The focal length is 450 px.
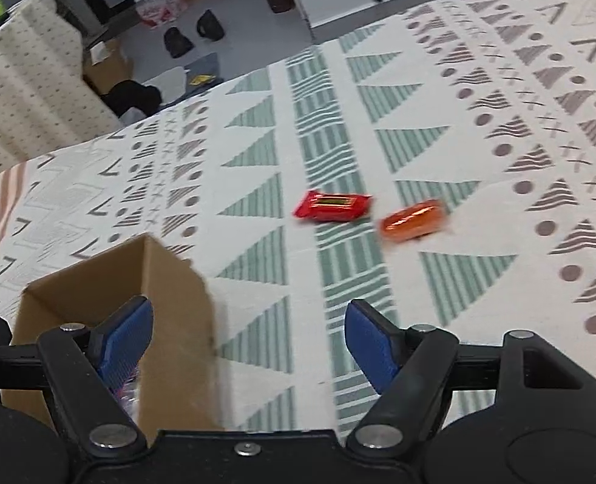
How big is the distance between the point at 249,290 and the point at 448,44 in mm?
367

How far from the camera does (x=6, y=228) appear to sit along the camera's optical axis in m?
0.659

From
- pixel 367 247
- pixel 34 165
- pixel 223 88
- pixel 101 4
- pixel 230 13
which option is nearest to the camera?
pixel 367 247

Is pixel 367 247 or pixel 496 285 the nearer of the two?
pixel 496 285

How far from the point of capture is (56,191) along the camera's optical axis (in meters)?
0.659

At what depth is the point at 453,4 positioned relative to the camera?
53.0 cm

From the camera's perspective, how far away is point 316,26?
4.849 feet

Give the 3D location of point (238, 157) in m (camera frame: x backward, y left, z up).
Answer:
(-0.522, 0.069, 0.099)

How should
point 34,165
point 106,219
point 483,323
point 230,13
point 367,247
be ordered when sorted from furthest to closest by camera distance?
1. point 230,13
2. point 34,165
3. point 106,219
4. point 367,247
5. point 483,323

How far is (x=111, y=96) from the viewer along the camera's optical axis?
1.572 metres

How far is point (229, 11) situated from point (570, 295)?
2167 mm

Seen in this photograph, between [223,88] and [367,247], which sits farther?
[223,88]

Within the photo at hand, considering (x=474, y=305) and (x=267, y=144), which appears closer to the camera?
(x=474, y=305)

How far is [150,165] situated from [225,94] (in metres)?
0.150

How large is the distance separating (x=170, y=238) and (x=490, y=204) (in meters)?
0.319

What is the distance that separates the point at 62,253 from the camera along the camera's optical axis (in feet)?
1.792

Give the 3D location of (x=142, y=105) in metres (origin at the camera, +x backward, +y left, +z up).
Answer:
(-1.563, 0.576, 0.504)

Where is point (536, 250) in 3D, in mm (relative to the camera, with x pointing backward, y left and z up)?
(-306, -179, -10)

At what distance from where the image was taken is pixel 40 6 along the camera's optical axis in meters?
0.816

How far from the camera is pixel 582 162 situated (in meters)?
0.327

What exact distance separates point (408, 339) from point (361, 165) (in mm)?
347

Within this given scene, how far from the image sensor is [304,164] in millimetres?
470

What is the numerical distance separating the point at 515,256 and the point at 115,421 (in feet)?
1.030
